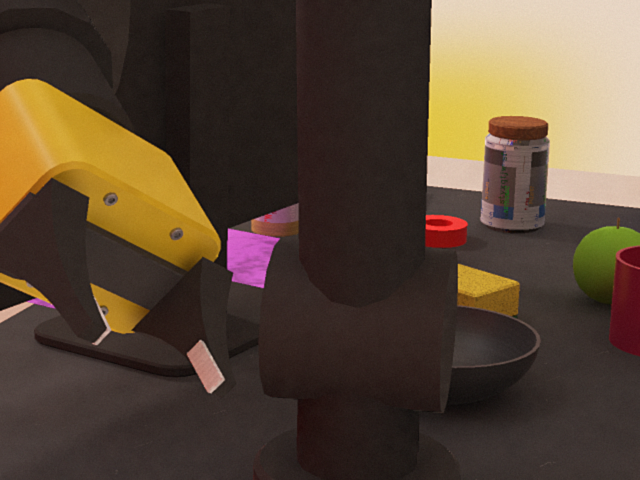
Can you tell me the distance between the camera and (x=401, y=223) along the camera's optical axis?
2.887ft

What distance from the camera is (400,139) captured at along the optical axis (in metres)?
0.86

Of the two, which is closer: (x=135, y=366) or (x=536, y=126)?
(x=135, y=366)

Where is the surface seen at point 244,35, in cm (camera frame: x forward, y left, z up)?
(132.2, 6.7, 18.0)

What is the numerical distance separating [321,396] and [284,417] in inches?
8.03

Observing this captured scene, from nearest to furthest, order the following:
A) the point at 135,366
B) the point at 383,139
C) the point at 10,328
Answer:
the point at 383,139, the point at 135,366, the point at 10,328

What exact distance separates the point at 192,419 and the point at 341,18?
0.40m

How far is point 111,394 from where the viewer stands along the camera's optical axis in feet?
3.80

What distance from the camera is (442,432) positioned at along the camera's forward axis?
1103mm

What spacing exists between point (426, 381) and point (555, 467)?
198 mm

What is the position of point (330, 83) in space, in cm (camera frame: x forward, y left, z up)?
(84.1, -0.6, 8.8)

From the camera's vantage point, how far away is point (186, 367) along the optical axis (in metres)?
1.20

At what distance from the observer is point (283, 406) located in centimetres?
114.4

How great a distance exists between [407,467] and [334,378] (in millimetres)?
85

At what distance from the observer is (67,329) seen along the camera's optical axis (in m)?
1.27

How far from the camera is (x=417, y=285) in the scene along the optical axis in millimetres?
896

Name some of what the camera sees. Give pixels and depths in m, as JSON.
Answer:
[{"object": "jar", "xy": [515, 174], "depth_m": 1.621}]

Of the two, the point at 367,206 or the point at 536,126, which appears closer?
the point at 367,206
